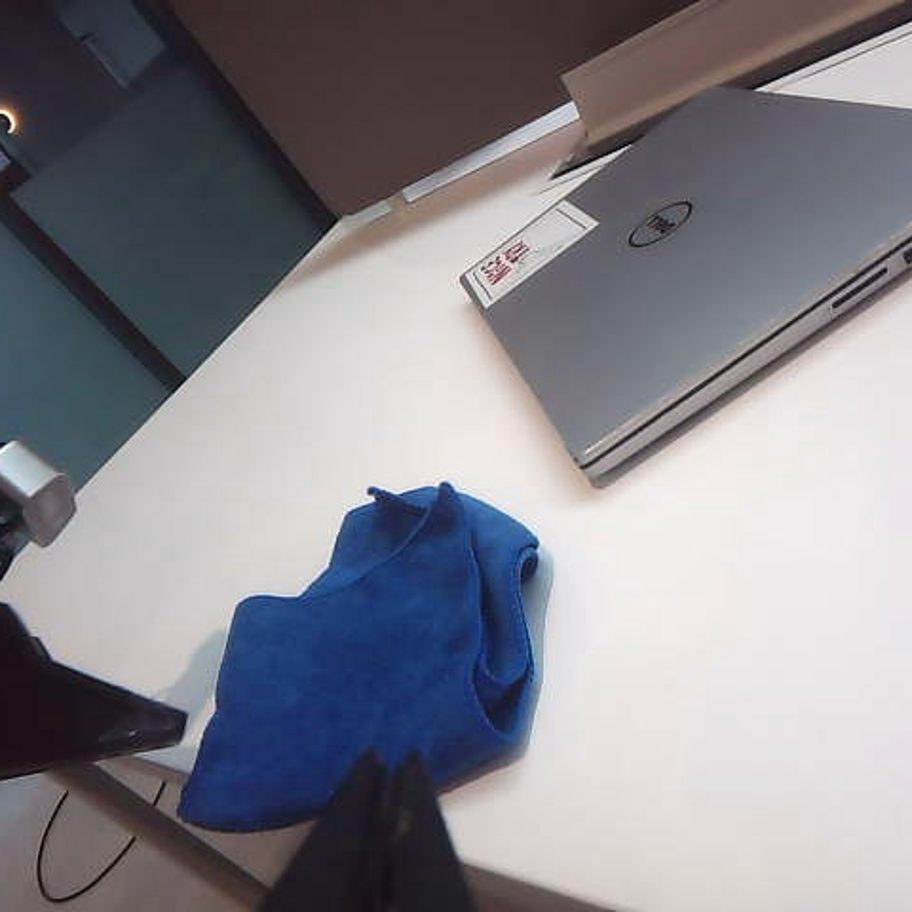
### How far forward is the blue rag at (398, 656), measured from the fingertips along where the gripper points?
approximately 19 cm

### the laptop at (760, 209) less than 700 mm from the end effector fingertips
yes

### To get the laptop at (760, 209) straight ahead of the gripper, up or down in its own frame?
down

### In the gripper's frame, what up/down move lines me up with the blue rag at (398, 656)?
down 17 cm

